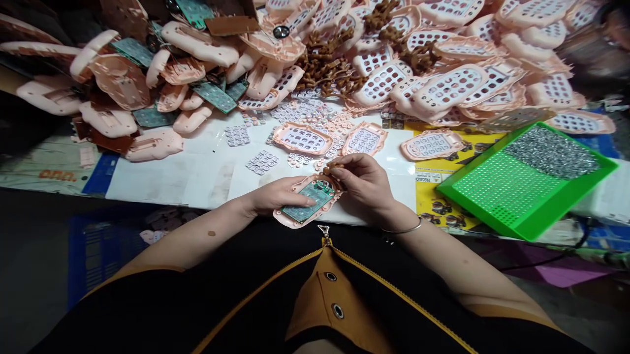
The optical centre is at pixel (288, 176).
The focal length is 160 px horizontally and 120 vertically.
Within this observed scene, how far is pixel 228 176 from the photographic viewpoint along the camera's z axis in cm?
30.3

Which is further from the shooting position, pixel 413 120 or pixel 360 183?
pixel 413 120

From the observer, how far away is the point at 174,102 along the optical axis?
275mm

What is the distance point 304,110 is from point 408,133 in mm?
217

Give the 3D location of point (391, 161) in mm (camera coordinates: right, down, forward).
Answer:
(199, -38, 304)

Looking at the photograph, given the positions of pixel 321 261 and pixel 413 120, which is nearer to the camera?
pixel 321 261

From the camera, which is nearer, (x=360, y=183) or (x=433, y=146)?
(x=360, y=183)

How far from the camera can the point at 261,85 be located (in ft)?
0.97

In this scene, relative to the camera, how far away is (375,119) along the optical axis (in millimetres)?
324

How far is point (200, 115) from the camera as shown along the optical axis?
0.993ft

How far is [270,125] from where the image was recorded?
12.76 inches

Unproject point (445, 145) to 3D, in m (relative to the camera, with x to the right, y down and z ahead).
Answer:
(0.306, -0.078, 0.306)

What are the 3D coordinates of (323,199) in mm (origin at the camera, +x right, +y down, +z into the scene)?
(52, 48, 237)

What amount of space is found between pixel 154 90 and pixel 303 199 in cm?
40.4

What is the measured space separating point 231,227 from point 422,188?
1.132 feet

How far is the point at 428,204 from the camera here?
28.7 centimetres

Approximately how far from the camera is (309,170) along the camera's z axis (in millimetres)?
299

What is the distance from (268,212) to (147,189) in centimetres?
25.2

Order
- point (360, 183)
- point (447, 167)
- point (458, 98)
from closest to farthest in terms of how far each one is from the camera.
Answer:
point (360, 183) < point (458, 98) < point (447, 167)

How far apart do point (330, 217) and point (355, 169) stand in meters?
0.12

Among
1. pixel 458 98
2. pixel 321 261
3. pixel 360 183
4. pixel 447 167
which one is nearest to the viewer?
pixel 321 261

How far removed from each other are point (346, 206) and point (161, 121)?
427 millimetres

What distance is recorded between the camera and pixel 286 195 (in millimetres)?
214
